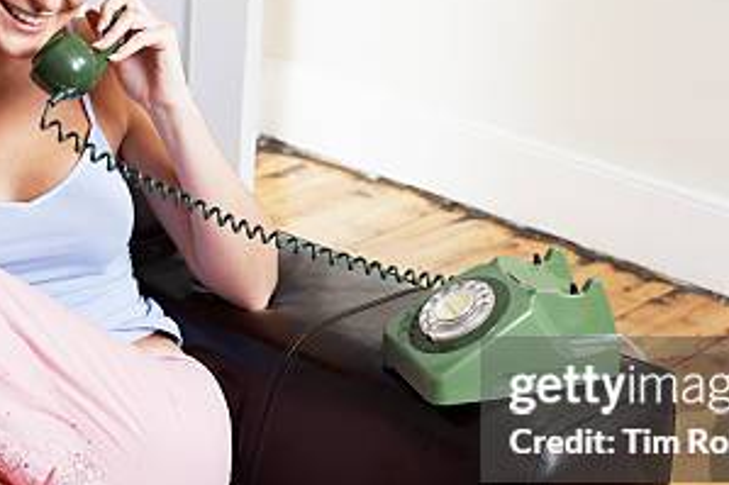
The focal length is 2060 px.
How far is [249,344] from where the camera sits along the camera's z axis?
2.04 meters

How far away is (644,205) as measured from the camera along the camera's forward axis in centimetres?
373

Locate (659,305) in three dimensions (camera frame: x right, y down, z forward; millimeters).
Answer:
(513, 110, 3592)

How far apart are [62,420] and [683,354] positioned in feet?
5.76

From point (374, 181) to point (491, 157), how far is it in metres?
0.29

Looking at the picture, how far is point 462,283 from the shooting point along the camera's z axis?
2.00m

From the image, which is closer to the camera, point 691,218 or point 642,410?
point 642,410

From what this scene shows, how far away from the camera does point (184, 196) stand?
6.81ft

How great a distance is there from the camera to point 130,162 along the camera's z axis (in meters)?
2.11

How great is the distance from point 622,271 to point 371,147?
647mm

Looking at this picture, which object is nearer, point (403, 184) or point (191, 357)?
point (191, 357)

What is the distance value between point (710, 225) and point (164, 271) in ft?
5.49

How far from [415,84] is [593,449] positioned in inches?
87.6

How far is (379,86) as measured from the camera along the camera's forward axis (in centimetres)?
411

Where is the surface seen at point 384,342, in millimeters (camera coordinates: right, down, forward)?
(19, 96, 1990)

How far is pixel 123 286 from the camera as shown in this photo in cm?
207

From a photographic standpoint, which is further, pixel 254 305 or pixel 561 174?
pixel 561 174

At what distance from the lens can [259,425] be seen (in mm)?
2018

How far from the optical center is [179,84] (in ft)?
6.67

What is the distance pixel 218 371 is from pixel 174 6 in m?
1.45

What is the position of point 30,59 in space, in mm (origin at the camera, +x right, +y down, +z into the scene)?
(-325, -178, 2003)
